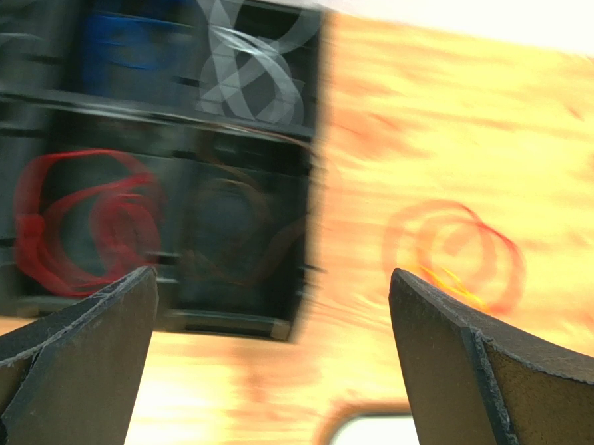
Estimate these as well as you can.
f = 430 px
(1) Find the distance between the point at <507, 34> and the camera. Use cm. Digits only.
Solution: 54.1
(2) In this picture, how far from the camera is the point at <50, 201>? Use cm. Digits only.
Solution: 37.6
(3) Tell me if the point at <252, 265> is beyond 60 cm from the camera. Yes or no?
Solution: no
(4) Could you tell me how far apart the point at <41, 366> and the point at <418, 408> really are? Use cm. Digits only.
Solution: 9.5
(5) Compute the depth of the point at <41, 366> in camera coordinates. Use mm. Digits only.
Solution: 73
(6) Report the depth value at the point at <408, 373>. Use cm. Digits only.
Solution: 13.0
